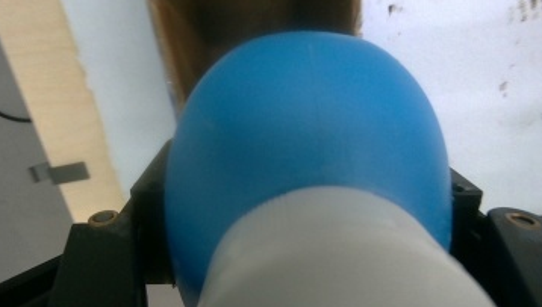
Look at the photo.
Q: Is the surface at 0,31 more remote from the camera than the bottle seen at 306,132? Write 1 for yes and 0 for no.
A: 1
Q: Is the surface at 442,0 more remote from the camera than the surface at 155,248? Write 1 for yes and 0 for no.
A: 1
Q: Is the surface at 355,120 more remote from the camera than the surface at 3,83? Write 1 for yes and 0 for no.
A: 0
